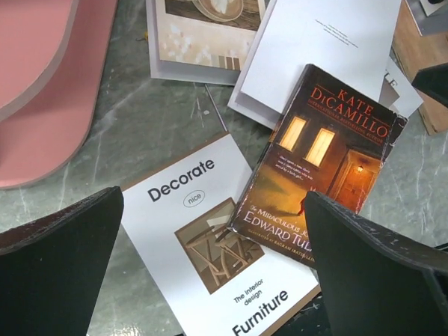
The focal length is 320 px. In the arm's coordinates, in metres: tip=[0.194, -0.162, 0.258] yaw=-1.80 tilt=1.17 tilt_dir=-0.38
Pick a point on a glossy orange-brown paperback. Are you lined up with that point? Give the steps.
Glossy orange-brown paperback: at (321, 164)
Where the gripper would land if lowered vertically: (154, 221)
Gap right in the picture ≈ 0.170 m
Gap up in the picture ≈ 0.065 m
Picture right, in the arm's axes = (cos(yaw), sin(yaw)) = (cos(-1.80), sin(-1.80)) = (-0.227, -0.974)
Picture up, in the arm's axes = (-sin(yaw), cos(yaw)) = (0.974, -0.227)
Move = gap right × picture right + gap up × picture up = 0.170 × (-0.227, -0.974) + 0.065 × (0.974, -0.227) = (0.025, -0.180) m
Target = tip + move = (0.194, -0.162) + (0.025, -0.180) = (0.219, -0.342) m
Length of the move = √(0.025² + (-0.180)²) = 0.182 m
Lined up (within 0.02 m)? 0.182 ≥ 0.02, so no
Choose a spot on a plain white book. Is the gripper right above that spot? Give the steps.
Plain white book: at (327, 44)
Where the gripper would land if lowered vertically: (154, 221)
Gap right in the picture ≈ 0.192 m
Gap up in the picture ≈ 0.221 m
Picture right, in the arm's axes = (cos(yaw), sin(yaw)) = (cos(-1.80), sin(-1.80)) = (-0.227, -0.974)
Picture up, in the arm's axes = (-sin(yaw), cos(yaw)) = (0.974, -0.227)
Move = gap right × picture right + gap up × picture up = 0.192 × (-0.227, -0.974) + 0.221 × (0.974, -0.227) = (0.172, -0.237) m
Target = tip + move = (0.194, -0.162) + (0.172, -0.237) = (0.366, -0.399) m
Length of the move = √(0.172² + (-0.237)²) = 0.293 m
Lined up (within 0.02 m)? 0.293 ≥ 0.02, so no
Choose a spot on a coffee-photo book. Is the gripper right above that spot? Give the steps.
Coffee-photo book: at (208, 22)
Where the gripper would land if lowered vertically: (154, 221)
Gap right in the picture ≈ 0.046 m
Gap up in the picture ≈ 0.240 m
Picture right, in the arm's axes = (cos(yaw), sin(yaw)) = (cos(-1.80), sin(-1.80)) = (-0.227, -0.974)
Picture up, in the arm's axes = (-sin(yaw), cos(yaw)) = (0.974, -0.227)
Move = gap right × picture right + gap up × picture up = 0.046 × (-0.227, -0.974) + 0.240 × (0.974, -0.227) = (0.223, -0.099) m
Target = tip + move = (0.194, -0.162) + (0.223, -0.099) = (0.417, -0.261) m
Length of the move = √(0.223² + (-0.099)²) = 0.244 m
Lined up (within 0.02 m)? 0.244 ≥ 0.02, so no
